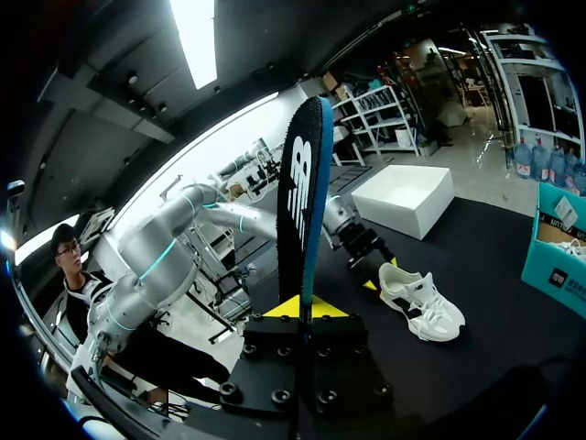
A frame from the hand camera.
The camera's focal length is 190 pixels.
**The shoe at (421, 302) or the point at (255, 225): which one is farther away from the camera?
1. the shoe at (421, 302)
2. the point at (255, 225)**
2

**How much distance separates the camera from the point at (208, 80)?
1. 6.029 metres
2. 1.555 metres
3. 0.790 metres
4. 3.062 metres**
2

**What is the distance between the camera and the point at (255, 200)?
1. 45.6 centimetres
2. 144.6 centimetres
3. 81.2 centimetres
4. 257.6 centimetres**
4

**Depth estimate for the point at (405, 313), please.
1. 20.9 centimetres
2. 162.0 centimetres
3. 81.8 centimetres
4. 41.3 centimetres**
4

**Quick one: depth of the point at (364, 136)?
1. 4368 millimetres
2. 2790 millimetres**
1

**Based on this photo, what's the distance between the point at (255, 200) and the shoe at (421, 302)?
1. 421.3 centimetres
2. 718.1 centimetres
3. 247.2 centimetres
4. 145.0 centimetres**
3

